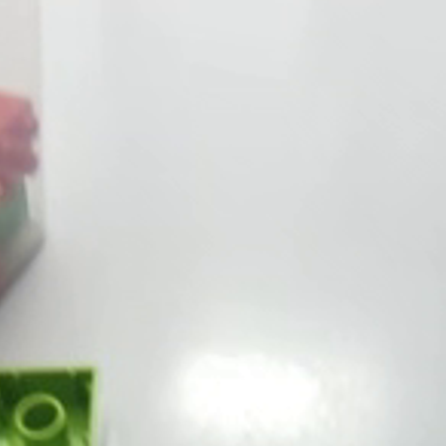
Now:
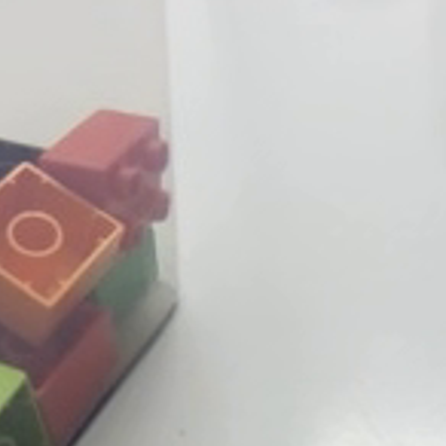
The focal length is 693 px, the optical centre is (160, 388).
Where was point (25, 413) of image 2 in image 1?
out of view
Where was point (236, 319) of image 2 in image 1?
[90, 246]
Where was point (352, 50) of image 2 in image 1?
[213, 4]
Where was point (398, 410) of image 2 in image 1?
[209, 317]
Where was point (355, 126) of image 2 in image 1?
[204, 79]
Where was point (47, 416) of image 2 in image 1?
out of view
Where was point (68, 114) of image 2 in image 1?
out of view
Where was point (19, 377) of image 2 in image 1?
out of view
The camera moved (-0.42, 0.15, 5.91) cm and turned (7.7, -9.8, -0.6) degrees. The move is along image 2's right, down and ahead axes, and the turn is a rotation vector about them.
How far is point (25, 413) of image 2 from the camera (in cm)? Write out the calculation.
Match in image 1: out of view, so can't triangulate
Depth ≈ 15.3 cm
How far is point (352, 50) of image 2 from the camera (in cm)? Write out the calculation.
Match in image 1: (213, 4)
Lens distortion: too large to triangulate
Depth ≈ 33.7 cm
